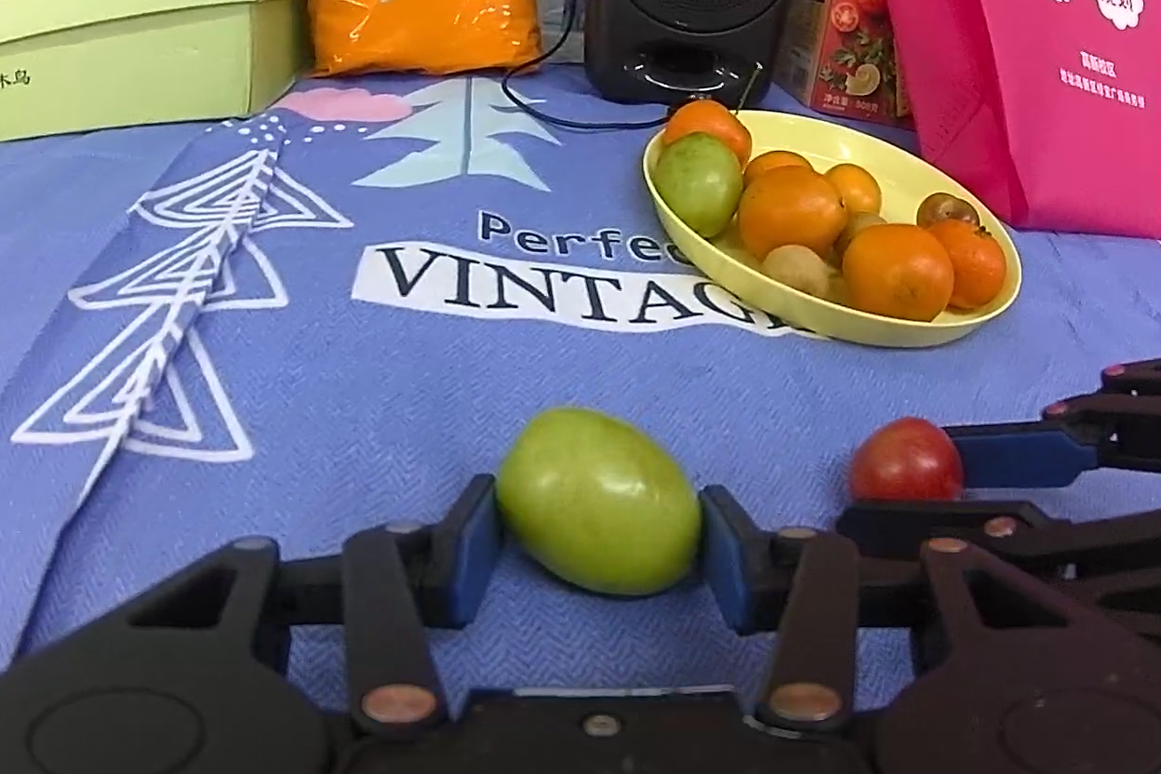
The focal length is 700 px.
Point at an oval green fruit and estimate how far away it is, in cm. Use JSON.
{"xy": [598, 499], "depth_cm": 13.3}
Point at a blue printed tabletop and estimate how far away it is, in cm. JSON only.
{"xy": [61, 278], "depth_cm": 20.2}
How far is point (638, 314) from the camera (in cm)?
24.1
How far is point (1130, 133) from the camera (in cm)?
37.6
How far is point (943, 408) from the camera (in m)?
0.220
